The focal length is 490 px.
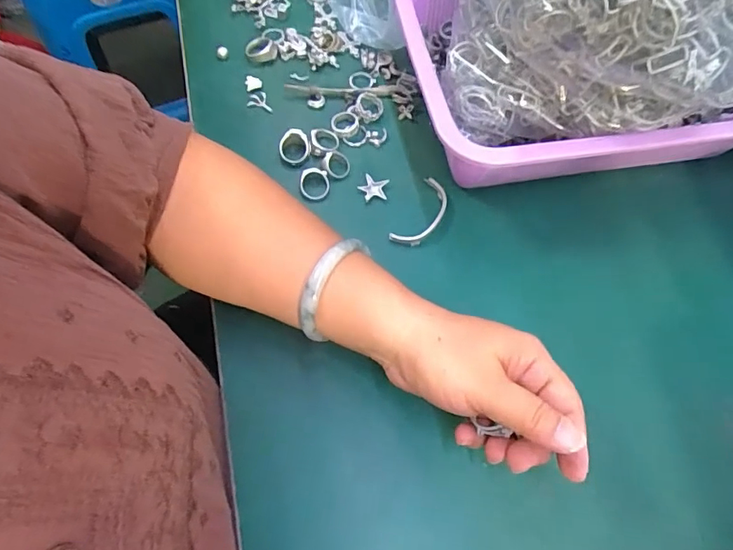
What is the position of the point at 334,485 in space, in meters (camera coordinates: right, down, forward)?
(-0.021, 0.137, 0.317)

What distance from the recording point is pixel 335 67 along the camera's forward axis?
1.451 feet

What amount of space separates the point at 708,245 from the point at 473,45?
0.247m

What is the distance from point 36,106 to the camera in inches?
9.02

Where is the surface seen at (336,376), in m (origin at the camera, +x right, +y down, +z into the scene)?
(-0.021, 0.070, 0.337)

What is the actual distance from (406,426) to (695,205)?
30.6 centimetres

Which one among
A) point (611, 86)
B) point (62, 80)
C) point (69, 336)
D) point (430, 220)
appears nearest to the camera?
point (69, 336)

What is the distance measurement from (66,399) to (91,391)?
10mm

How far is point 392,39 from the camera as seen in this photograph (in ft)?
1.453

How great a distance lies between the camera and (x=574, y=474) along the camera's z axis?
0.264 m

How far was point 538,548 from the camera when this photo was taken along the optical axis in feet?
0.977

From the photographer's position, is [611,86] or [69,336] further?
[611,86]

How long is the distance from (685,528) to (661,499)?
0.019 meters

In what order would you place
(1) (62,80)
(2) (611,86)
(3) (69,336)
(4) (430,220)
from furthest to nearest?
(4) (430,220) > (2) (611,86) > (1) (62,80) > (3) (69,336)

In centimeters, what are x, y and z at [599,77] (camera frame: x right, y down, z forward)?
(14.4, -12.1, 30.0)

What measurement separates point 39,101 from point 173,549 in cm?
21.6

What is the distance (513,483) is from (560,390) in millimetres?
86

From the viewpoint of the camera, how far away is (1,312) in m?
0.185

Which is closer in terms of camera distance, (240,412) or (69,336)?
(69,336)

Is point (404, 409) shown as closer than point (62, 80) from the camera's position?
No

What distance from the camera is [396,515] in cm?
31.0

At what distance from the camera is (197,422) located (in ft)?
0.840

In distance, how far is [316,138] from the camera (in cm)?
39.9
